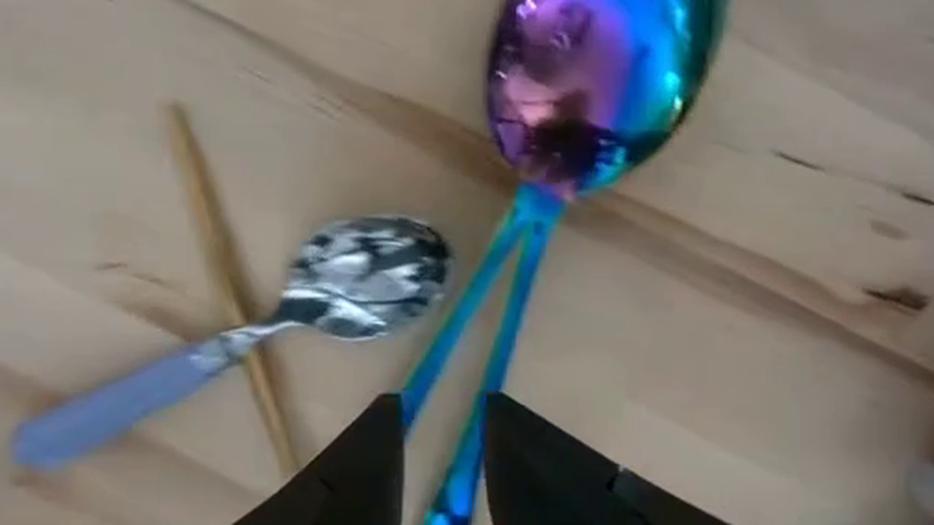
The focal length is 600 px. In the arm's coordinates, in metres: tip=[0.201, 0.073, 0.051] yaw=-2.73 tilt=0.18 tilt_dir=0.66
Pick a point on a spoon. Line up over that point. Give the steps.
Spoon: at (367, 280)
Going straight down, the gripper lands at: (468, 285)
Gap right in the image ≈ -0.028 m
Gap up in the image ≈ 0.003 m
Image right, in the arm's axes = (cos(yaw), sin(yaw)) = (cos(-2.73), sin(-2.73)) = (-0.916, -0.400)
Image up, in the arm's axes = (-sin(yaw), cos(yaw)) = (0.400, -0.916)
Move = gap right · image right + gap up · image up = -0.028 · (-0.916, -0.400) + 0.003 · (0.400, -0.916) = (0.027, 0.008) m
Goal = tip + move = (0.201, 0.073) + (0.027, 0.008) = (0.228, 0.081) m
Length of the move = √(0.027² + 0.008²) = 0.028 m
Already lined up (within 0.02 m)? 0.028 ≥ 0.02, so no
